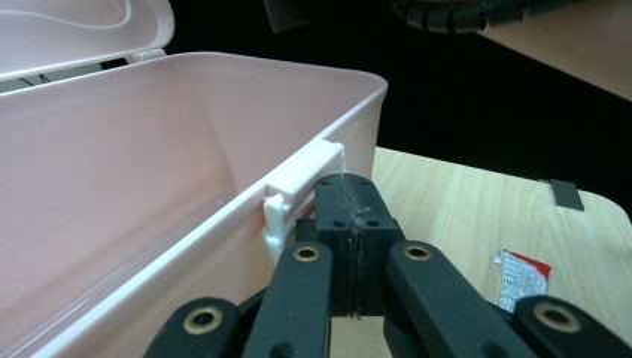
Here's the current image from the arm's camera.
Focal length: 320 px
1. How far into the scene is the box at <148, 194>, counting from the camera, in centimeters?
Maybe 23.9 centimeters.
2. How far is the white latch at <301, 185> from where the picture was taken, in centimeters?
That's 8.5 centimeters.
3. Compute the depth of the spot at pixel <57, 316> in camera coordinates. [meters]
That's 0.197 meters.
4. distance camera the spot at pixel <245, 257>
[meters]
That's 0.084 meters.
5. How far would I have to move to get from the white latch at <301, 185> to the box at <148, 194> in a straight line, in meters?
About 0.196 meters.
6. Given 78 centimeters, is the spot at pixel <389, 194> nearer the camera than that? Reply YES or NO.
YES
